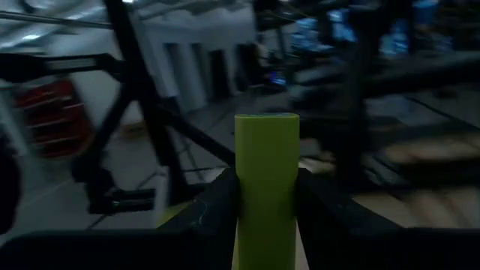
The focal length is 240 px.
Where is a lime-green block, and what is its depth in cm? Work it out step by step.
Pixel: (267, 187)
Endpoints: (241, 191), (293, 191)
Apparent span = 293 - 241 = 52 px
Physical span ≈ 2.0 cm
Distance = focal length * physical span / apparent span = 240 * 2.0 / 52 = 9.2 cm
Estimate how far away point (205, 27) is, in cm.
532.8
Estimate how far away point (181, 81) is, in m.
5.538
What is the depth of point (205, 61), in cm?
554.4
